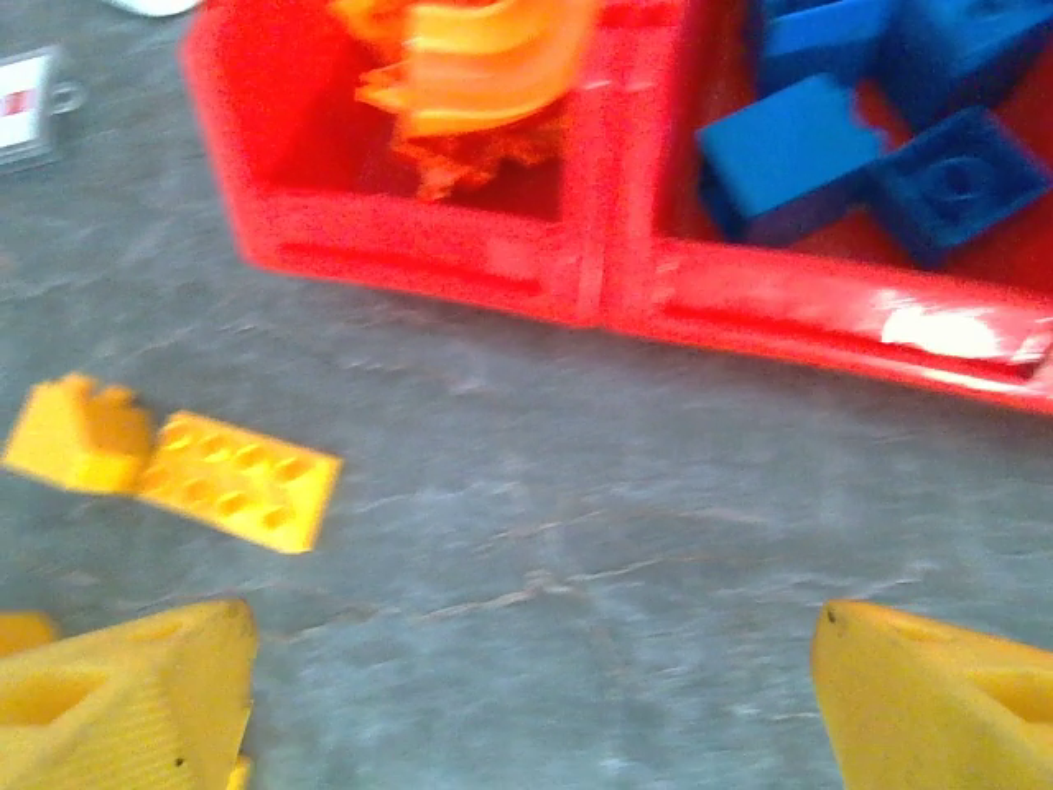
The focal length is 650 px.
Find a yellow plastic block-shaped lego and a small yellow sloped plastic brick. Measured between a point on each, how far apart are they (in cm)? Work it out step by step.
Yellow plastic block-shaped lego: at (260, 489), depth ≈ 20.9 cm
Small yellow sloped plastic brick: at (78, 436), depth ≈ 20.5 cm
Gap in the image plane ≈ 6.0 cm
Depth gap = 20.9 - 20.5 = 0.4 cm
Straight-line distance = √(gap in the image plane² + depth gap²) = √(6.0² + 0.4²) = 6.0 cm
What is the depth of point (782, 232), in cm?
19.0
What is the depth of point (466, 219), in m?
0.179
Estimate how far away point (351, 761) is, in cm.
19.2
